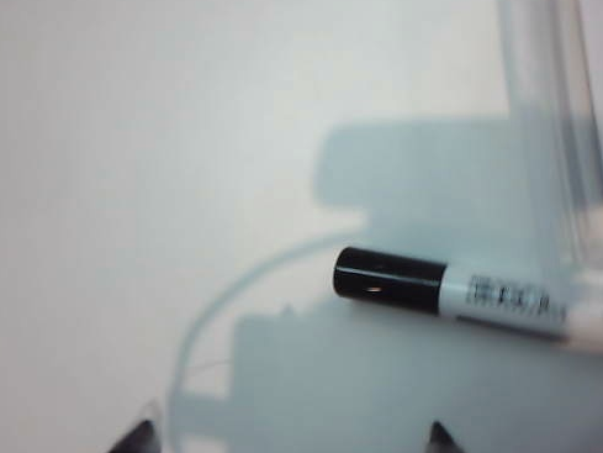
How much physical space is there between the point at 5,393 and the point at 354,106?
0.186 meters

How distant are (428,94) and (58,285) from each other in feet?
0.516

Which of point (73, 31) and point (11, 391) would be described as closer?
point (73, 31)

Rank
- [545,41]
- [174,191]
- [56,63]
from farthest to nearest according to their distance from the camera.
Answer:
[56,63]
[174,191]
[545,41]

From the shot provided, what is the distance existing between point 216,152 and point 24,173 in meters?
0.089

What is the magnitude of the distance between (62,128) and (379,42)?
12.8cm

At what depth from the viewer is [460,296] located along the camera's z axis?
0.145m

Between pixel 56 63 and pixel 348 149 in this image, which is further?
pixel 56 63

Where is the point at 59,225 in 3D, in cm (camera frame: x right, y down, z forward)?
(-9.2, -0.1, 22.3)

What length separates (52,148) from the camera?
8.77 inches

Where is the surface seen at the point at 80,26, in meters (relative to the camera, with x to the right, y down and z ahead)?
(-0.082, -0.074, 0.215)

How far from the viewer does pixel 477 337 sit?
6.04 inches

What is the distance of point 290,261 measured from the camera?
0.588 feet

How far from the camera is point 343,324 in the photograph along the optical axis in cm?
17.2

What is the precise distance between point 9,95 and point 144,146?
0.071 meters

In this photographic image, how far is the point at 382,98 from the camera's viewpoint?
16.5cm

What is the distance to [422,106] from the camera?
160 millimetres

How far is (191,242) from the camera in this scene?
0.643 feet

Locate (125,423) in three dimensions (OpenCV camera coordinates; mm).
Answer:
(-64, 72, 212)

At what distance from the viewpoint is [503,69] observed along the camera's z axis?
15.0 centimetres

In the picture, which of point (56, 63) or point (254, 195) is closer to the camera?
point (254, 195)

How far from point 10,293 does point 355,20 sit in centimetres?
17.4

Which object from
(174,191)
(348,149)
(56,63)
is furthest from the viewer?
(56,63)
